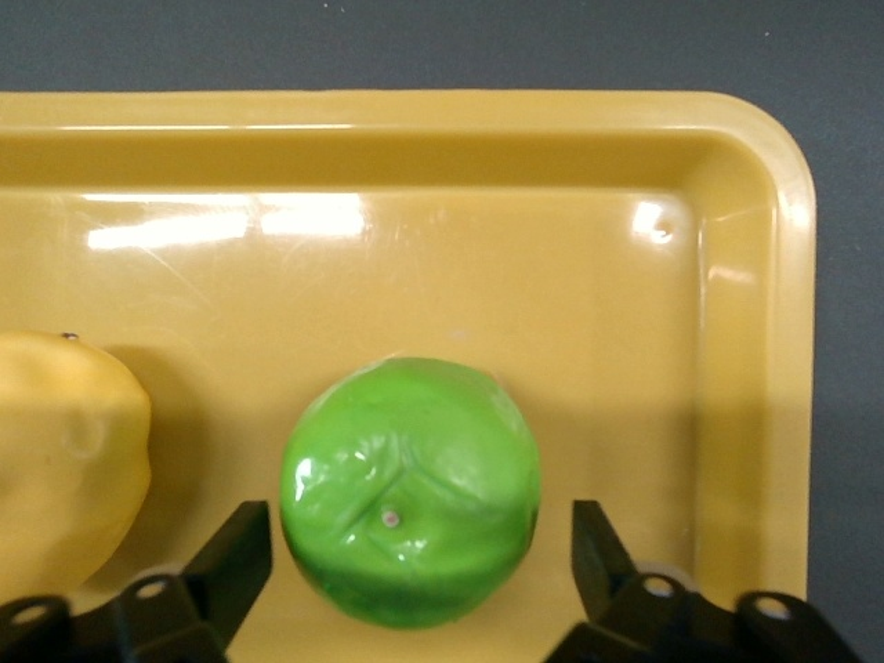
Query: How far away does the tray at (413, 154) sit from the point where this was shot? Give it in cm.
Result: Around 18.1 cm.
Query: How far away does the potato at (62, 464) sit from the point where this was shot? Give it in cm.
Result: Around 14.9 cm.
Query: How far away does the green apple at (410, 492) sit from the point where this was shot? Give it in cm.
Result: Around 12.5 cm.
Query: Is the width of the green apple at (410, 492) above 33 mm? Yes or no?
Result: Yes
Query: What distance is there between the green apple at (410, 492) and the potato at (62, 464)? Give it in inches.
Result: About 4.0 in.
